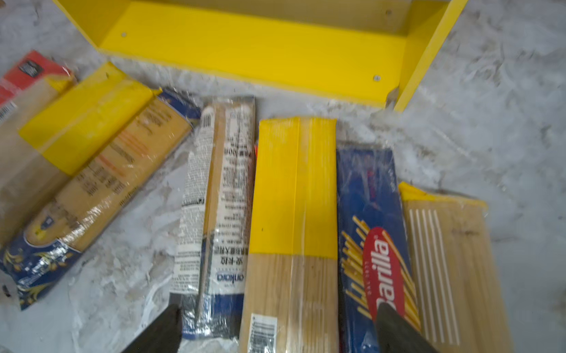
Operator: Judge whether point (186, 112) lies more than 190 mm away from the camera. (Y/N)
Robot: Y
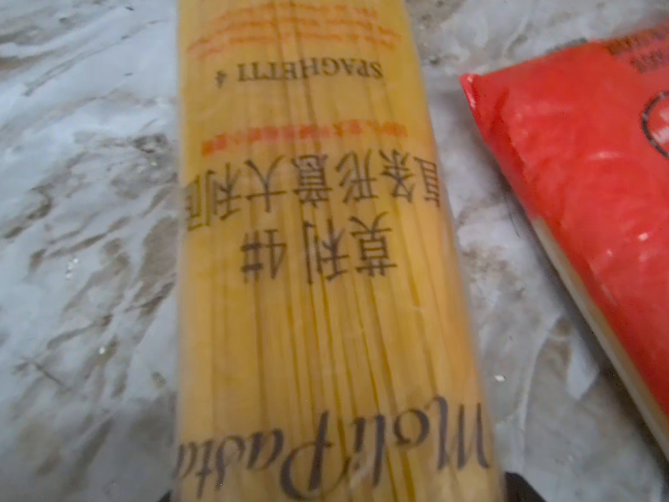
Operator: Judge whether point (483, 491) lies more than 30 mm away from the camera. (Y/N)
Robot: Y
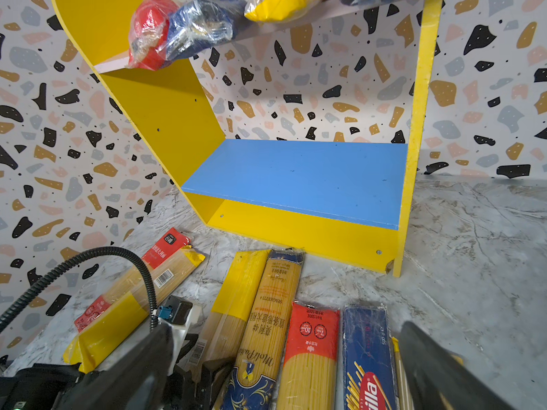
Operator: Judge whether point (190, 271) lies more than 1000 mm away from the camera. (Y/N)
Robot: N
